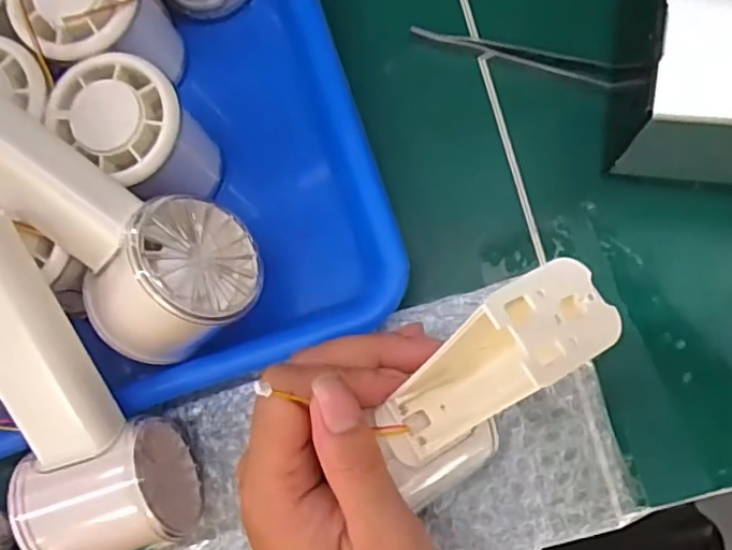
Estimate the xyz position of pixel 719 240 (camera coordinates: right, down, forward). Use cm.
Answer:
(16.6, -1.6, 29.8)

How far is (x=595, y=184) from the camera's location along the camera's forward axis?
0.31 metres

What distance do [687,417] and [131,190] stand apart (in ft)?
0.85

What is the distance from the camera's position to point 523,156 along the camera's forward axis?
12.43 inches

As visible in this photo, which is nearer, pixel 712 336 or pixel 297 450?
pixel 297 450

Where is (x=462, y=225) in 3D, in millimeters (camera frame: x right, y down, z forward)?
(47, -23, 315)

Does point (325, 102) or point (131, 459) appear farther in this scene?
point (325, 102)

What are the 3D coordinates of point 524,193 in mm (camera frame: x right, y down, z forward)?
(77, -37, 313)

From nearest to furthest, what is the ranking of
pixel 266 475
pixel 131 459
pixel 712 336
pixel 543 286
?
pixel 543 286 → pixel 266 475 → pixel 131 459 → pixel 712 336

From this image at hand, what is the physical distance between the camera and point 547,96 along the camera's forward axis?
1.039 feet

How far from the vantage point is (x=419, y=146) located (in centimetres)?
32.4

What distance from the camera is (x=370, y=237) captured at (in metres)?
0.30

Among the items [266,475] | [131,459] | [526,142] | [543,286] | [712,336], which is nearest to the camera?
[543,286]

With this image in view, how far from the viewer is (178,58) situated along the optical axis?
0.35 metres

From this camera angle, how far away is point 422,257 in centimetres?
31.3

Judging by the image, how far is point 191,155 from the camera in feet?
1.03

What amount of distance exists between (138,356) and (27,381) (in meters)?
0.04

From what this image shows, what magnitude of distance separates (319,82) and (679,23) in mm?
155

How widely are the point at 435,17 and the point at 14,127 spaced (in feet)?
0.64

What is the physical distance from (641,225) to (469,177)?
0.08 m

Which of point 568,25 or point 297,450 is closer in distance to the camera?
point 297,450

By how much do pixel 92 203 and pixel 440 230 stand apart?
15.1 cm

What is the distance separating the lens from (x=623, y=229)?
30.2 centimetres
